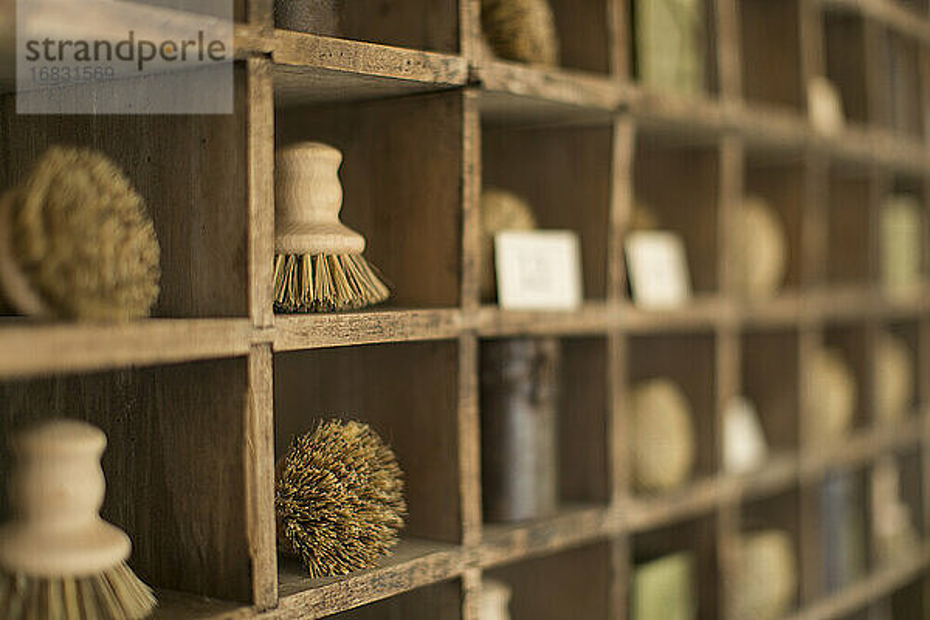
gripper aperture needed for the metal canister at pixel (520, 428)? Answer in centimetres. Approx. 4.9 centimetres
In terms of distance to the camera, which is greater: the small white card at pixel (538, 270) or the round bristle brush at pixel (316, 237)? The small white card
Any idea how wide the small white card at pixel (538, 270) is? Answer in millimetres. Approx. 58 millimetres
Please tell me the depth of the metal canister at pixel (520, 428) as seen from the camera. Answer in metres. Approx. 1.071 metres
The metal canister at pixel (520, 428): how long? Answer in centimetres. Approx. 11.6 centimetres
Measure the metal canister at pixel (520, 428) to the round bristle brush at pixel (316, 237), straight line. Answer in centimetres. Approx. 22.3 centimetres
